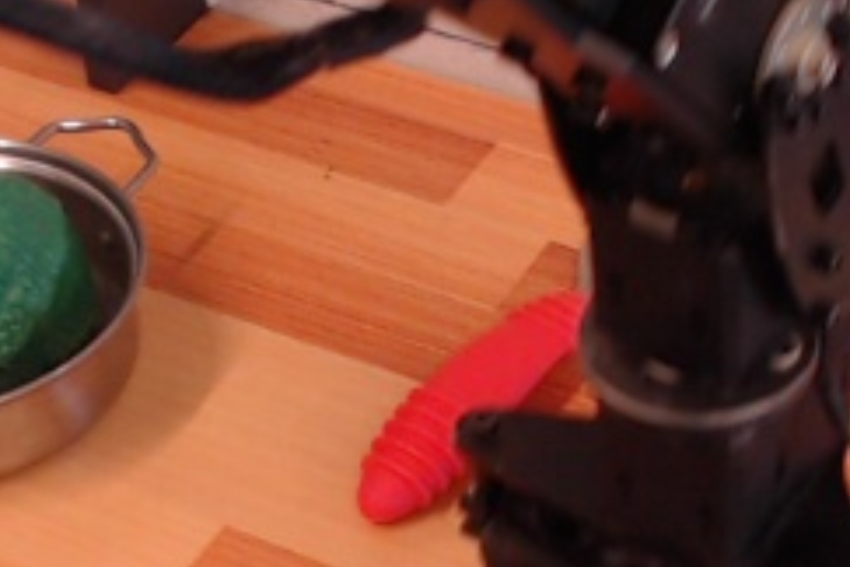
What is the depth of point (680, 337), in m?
0.34
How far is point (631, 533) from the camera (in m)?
0.38
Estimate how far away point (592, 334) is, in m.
0.36
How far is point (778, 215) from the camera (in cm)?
31.0
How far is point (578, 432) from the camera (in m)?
0.40
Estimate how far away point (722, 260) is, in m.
0.32
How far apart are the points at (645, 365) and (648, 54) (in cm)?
8.6
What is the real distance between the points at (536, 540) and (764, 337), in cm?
8.2
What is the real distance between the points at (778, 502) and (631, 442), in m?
0.03
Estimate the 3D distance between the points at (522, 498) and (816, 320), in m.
0.09
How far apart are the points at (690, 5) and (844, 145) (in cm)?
5.3
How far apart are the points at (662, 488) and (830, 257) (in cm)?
5.7
